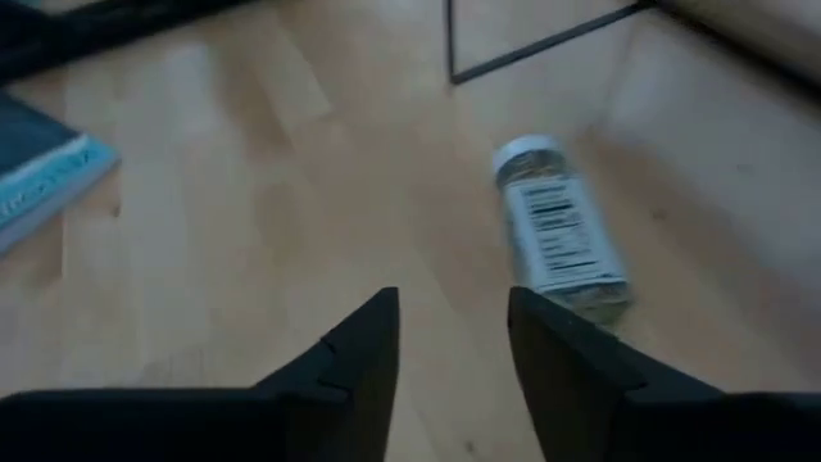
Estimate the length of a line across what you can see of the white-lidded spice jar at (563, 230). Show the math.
True size ≈ 4.5 cm
Edge pixels: (513, 253), (599, 215)
Apparent size = √((599 − 513)² + (253 − 215)²) = 94 px
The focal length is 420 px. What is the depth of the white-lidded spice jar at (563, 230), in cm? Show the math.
Depth = focal length × true size ÷ apparent size = 420 × 4.5 ÷ 94 = 20.1 cm
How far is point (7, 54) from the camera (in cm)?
41.1
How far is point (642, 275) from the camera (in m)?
0.231
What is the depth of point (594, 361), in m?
0.066
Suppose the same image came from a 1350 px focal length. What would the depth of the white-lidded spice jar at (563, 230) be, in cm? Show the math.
Depth = focal length × true size ÷ apparent size = 1350 × 4.5 ÷ 94 = 64.6 cm
